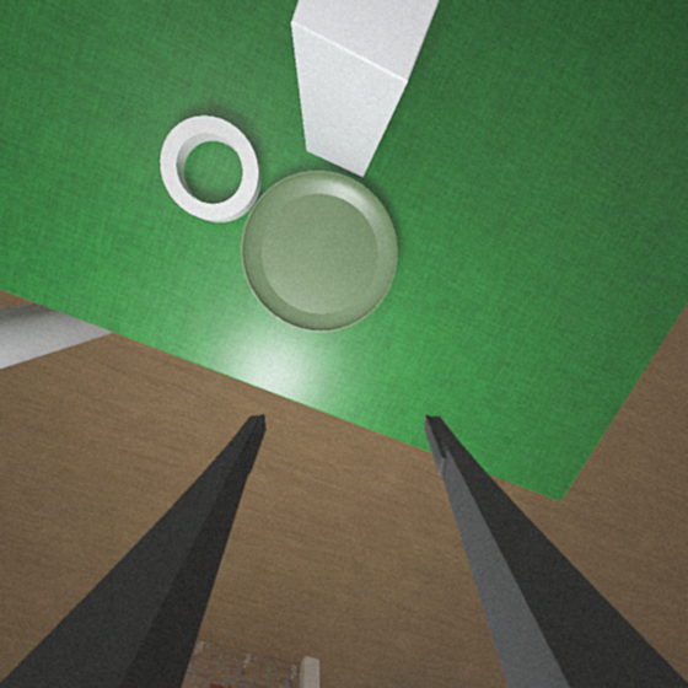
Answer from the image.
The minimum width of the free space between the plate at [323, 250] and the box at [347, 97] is 0.5 inches.
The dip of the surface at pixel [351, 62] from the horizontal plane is 89°.
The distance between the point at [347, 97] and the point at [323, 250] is 7.8 inches.
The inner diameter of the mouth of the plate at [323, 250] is 7.6 inches.
